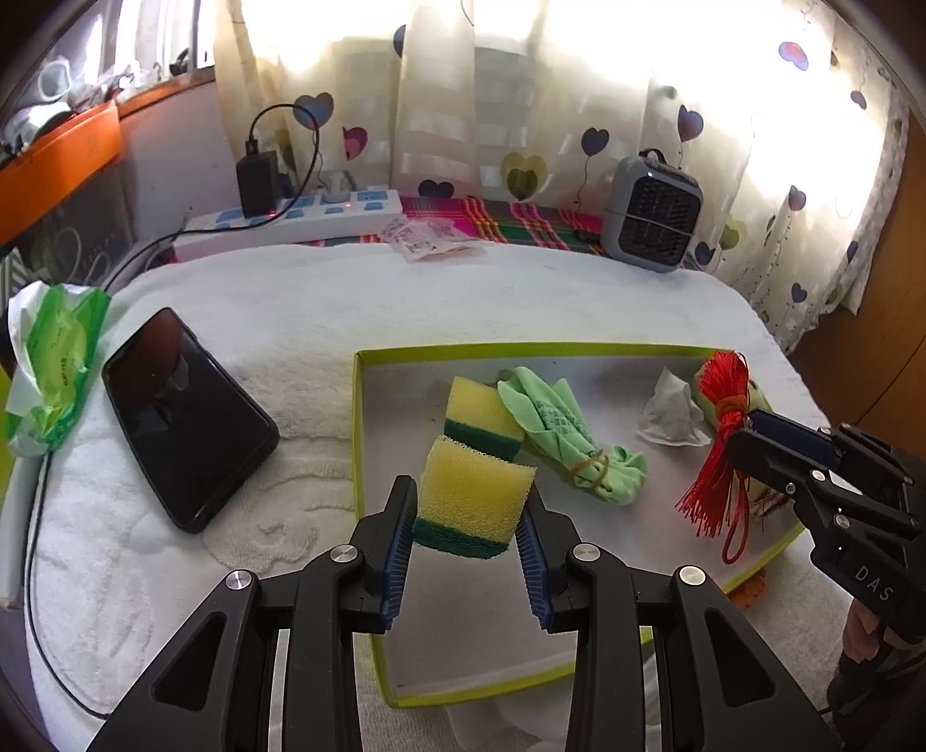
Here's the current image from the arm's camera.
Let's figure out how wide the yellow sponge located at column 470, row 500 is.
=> Approximately 1.1 in.
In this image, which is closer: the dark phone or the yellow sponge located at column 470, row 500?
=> The yellow sponge.
